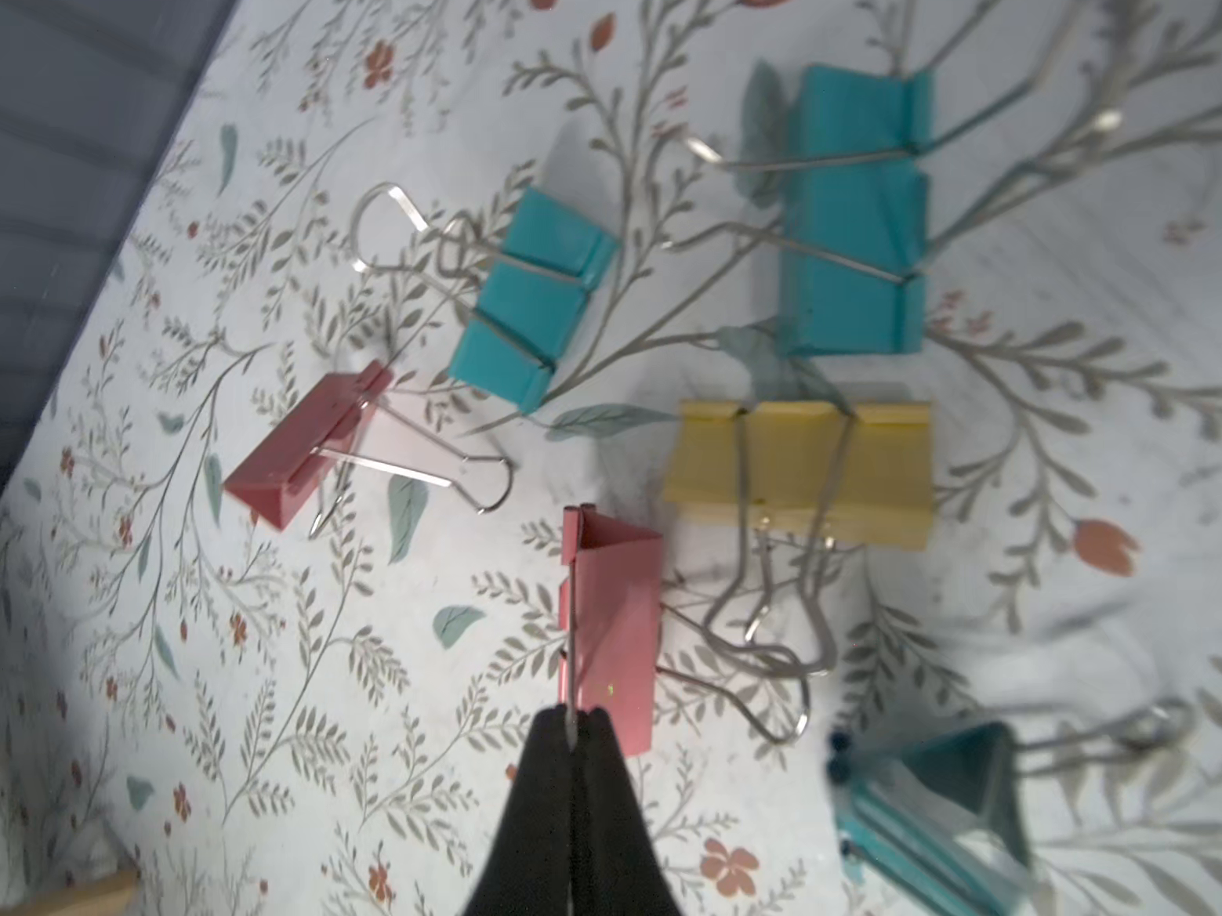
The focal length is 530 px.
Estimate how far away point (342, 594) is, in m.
0.199
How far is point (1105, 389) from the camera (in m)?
0.096
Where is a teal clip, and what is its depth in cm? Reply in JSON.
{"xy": [926, 803], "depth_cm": 10.1}
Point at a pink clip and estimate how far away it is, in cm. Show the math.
Position in the image: (320, 414)
Edge pixels: (251, 508), (375, 361)
Apparent size = sqrt((375 - 251)**2 + (508 - 361)**2) = 192 px
Physical size ~ 5.3 cm
Distance = focal length * physical size / apparent size = 530 * 5.3 / 192 = 14.6 cm
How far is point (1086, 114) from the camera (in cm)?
9.6
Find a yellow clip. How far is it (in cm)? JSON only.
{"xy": [879, 509], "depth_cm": 9.8}
